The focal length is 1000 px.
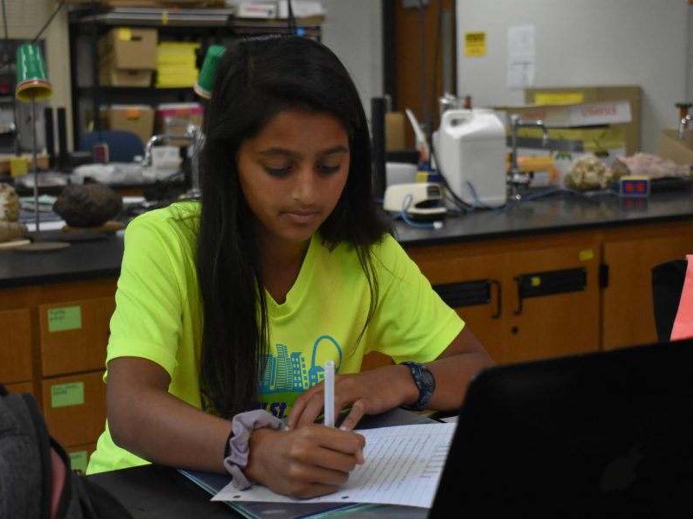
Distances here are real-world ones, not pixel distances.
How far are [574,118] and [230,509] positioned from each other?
333 cm

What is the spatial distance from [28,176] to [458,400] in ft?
10.6

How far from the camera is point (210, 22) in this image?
20.3 ft

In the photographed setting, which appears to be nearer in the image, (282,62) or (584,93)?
(282,62)

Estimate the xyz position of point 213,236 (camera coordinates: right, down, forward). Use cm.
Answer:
(-17, -3, 131)

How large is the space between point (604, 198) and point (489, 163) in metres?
0.51

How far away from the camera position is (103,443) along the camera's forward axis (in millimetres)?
1288

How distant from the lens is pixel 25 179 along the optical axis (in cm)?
410

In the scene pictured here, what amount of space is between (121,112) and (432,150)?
3.38 meters

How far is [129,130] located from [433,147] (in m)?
3.41

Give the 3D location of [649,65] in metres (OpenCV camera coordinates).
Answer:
(1.47, -0.94, 4.84)

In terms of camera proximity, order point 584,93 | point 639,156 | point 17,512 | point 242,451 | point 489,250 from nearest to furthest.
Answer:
point 17,512
point 242,451
point 489,250
point 639,156
point 584,93

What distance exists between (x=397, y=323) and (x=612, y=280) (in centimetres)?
161

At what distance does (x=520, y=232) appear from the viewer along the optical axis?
273 centimetres

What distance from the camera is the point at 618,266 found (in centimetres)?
293

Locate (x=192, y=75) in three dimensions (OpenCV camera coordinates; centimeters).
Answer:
(-98, -118, 639)

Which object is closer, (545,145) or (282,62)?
(282,62)

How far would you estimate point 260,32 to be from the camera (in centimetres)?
639

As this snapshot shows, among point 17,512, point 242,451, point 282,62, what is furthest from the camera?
point 282,62

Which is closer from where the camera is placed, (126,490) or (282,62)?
(126,490)

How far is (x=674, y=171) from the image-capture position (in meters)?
3.64

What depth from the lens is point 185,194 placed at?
317 cm

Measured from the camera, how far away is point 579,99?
440 centimetres
